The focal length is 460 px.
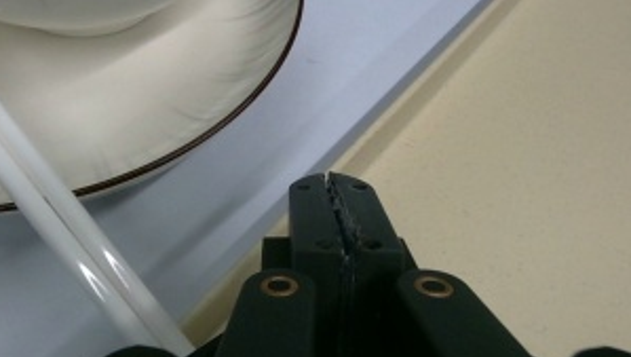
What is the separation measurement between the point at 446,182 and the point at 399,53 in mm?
64

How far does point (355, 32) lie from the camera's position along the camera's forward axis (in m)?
0.20

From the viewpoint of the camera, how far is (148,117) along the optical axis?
14.5cm

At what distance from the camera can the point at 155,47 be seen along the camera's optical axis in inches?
6.33

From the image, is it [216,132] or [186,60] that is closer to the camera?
[216,132]

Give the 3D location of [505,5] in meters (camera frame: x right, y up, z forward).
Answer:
(0.084, 0.077, 0.209)

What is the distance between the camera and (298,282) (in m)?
0.07

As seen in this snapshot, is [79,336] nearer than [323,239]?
No

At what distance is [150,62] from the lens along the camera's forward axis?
15.7 centimetres

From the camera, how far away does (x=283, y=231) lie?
5.72 inches

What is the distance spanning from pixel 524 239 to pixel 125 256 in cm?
13.2

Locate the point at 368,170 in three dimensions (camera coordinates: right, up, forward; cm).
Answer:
(1.8, 0.3, 16.2)

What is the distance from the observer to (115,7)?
12.0 centimetres

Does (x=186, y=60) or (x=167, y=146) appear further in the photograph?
(x=186, y=60)

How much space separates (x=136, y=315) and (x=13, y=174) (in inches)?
2.06

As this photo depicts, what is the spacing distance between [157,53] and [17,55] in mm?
46

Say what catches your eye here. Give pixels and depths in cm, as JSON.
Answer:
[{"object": "saucer", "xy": [102, 102], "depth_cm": 14.7}]

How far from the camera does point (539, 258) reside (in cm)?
16.0
